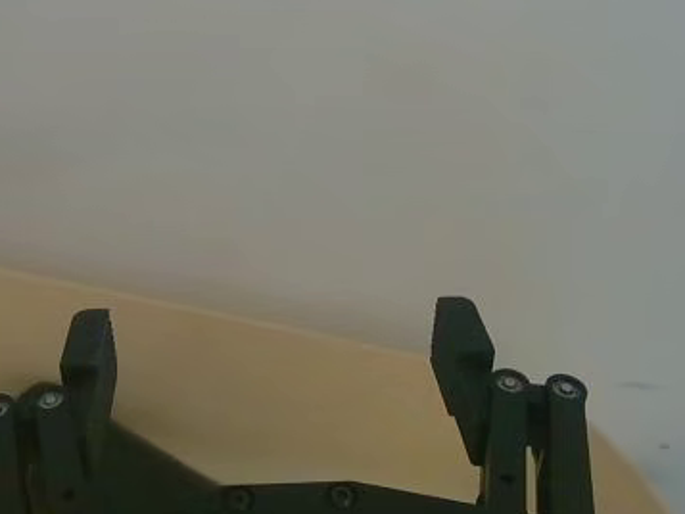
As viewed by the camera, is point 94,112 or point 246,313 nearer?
point 94,112

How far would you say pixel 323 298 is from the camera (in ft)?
1.241

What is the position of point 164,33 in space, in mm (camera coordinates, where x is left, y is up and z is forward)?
(70, 88, 285)

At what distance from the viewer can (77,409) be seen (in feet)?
0.479

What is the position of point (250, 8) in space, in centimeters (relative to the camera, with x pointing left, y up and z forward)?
(3.6, 9.8, 28.7)

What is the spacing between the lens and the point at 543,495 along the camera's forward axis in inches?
5.54

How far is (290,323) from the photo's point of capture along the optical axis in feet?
1.258

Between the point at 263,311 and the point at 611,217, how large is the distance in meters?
0.169

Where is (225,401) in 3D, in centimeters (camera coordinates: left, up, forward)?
(5.2, -6.3, 33.2)

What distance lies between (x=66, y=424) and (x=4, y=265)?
21.4 cm

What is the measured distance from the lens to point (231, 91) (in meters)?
0.305

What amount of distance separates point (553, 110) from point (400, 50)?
0.072 m

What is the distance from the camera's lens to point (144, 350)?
0.312 meters

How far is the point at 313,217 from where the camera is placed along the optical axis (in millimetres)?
349

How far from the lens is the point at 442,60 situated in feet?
1.029

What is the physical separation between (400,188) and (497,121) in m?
0.052

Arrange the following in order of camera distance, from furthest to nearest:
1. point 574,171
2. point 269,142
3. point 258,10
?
point 574,171
point 269,142
point 258,10

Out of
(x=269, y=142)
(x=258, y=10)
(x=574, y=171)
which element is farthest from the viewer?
(x=574, y=171)

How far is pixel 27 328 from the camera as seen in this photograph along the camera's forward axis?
302 mm

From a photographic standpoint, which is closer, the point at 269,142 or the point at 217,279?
the point at 269,142

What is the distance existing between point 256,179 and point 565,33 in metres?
0.141

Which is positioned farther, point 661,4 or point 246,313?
point 246,313

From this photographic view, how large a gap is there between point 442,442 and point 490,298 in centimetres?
7.6
